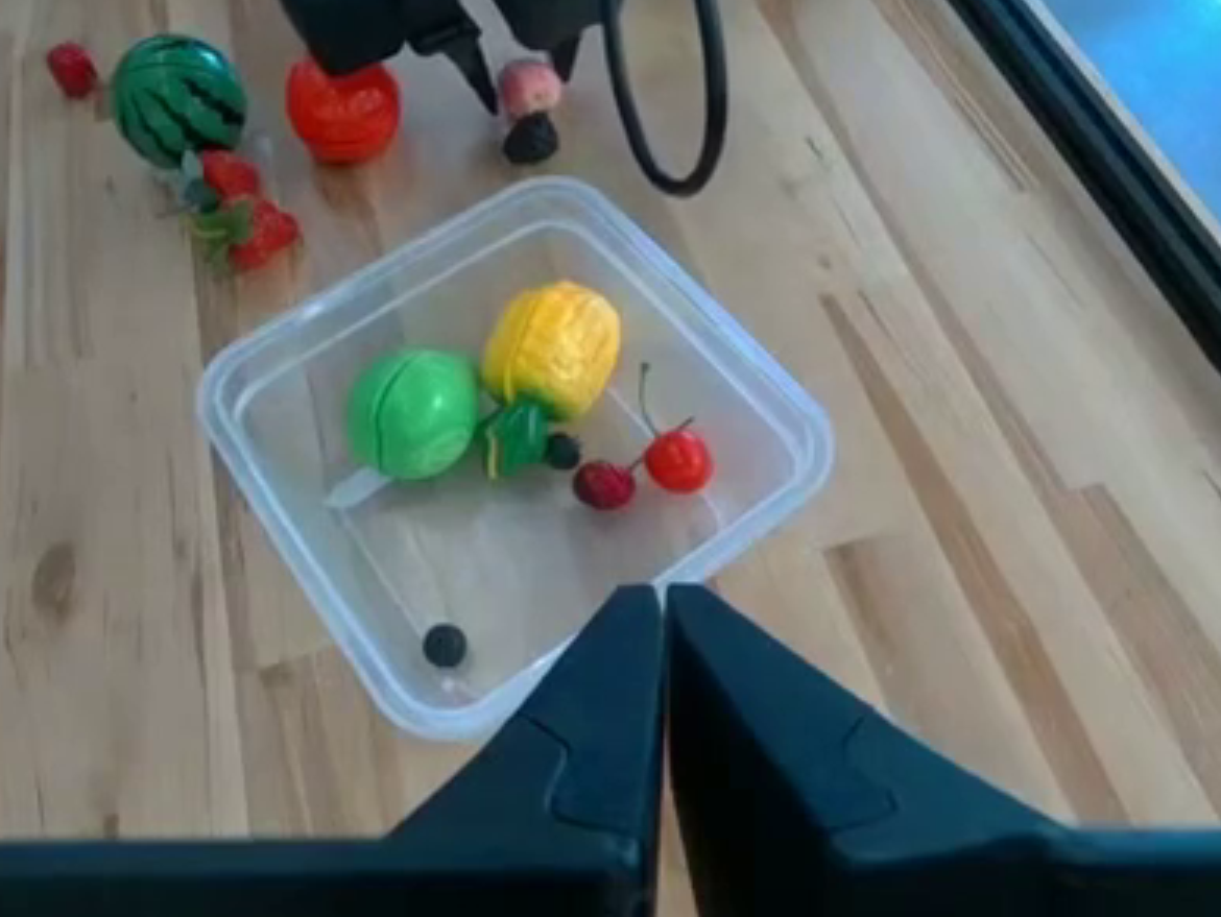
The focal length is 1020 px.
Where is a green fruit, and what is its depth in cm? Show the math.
Location: (411, 405)
Opposite edges: (413, 348), (413, 477)
Span in pixels = 477 - 348 = 129 px
True span: about 4.9 cm
Depth = focal length * true span / span in pixels = 1020 * 4.9 / 129 = 38.7 cm
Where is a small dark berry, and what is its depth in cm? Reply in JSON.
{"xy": [446, 643], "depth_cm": 36.5}
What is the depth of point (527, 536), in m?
0.39
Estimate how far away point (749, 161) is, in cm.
48.6
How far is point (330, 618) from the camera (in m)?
0.38
